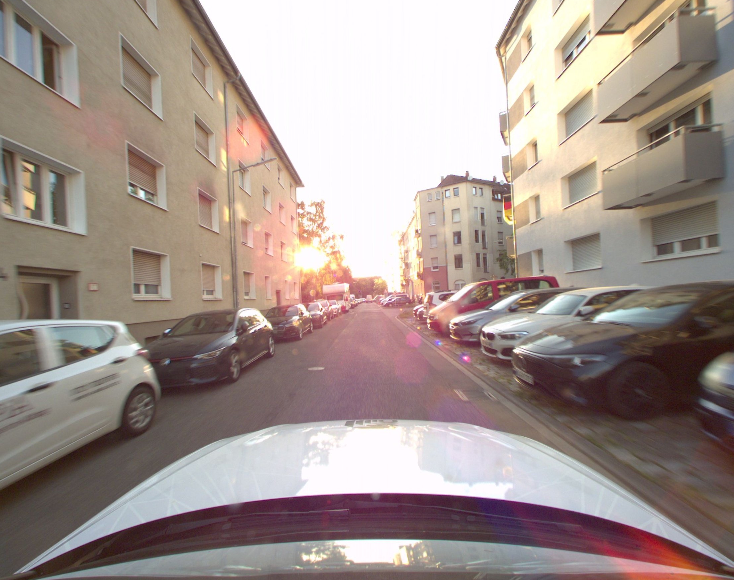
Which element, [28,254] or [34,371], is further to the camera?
[28,254]

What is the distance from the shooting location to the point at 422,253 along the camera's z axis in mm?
51462

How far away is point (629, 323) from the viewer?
13.4 ft

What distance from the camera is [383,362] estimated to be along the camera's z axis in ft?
23.9

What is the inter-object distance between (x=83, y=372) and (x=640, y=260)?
13.7 m

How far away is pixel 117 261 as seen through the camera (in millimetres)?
8941

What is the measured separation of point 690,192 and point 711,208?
639 mm

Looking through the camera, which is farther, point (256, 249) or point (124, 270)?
point (256, 249)

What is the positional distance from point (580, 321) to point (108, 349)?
625 centimetres

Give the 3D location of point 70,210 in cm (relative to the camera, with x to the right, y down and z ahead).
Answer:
(-728, -192, 795)

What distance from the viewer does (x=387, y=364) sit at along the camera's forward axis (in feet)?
23.2

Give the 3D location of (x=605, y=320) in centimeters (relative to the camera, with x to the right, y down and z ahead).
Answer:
(344, 43, 465)

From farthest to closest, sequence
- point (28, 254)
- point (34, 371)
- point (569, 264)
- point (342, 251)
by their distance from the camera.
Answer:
1. point (342, 251)
2. point (569, 264)
3. point (28, 254)
4. point (34, 371)

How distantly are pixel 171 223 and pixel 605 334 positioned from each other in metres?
12.9

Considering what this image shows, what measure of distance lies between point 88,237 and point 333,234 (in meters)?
37.6

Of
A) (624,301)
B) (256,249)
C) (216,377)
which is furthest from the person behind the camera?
(256,249)

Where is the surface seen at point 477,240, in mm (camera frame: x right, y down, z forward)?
(17909, -7940, 52466)

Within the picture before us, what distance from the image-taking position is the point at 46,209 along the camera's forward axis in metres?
7.38

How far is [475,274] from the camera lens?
47.2m

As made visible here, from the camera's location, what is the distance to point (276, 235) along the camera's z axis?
24.8 meters

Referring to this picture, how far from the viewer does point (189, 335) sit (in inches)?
243

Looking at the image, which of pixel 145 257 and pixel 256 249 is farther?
pixel 256 249

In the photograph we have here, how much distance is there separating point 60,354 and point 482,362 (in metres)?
6.69
